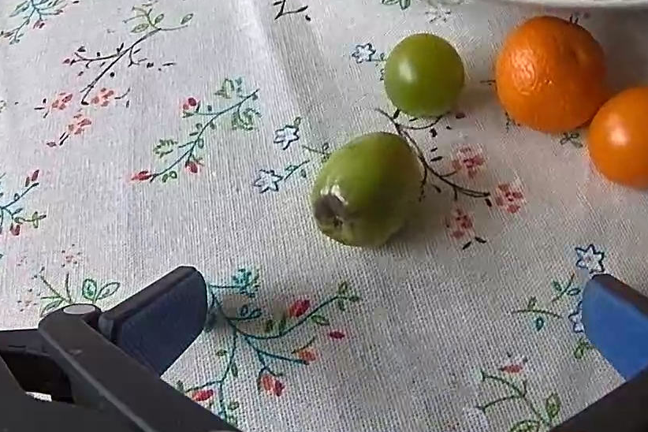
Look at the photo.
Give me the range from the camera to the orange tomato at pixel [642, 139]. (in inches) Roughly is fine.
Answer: Roughly 6 in.
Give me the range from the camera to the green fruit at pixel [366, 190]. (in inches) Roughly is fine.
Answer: Roughly 6 in.
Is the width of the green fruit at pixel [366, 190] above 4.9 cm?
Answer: no
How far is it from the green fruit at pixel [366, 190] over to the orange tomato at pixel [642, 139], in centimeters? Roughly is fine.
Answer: They're about 8 cm apart.
